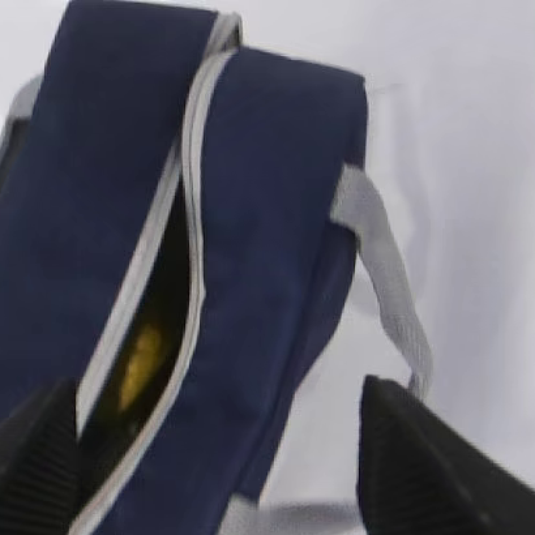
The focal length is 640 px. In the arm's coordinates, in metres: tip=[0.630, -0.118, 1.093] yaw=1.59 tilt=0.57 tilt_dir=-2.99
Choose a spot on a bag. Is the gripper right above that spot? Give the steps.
Bag: pixel (257, 261)
Going straight down, the gripper lands at: (229, 406)
Gap right in the image ~ 0.009 m
Gap up in the image ~ 0.044 m
Image right, in the arm's axes = (cos(yaw), sin(yaw)) = (cos(1.59), sin(1.59)) = (-0.019, 1.000)
Image up, in the arm's axes = (-sin(yaw), cos(yaw)) = (-1.000, -0.019)
Move = gap right * image right + gap up * image up = 0.009 * (-0.019, 1.000) + 0.044 * (-1.000, -0.019) = (-0.044, 0.008) m
New position = tip + move = (0.630, -0.118) + (-0.044, 0.008) = (0.586, -0.110) m
Distance to move = sqrt((-0.044)**2 + 0.008**2) = 0.045 m
Lined up (within 0.02 m)? 0.045 >= 0.02, so no
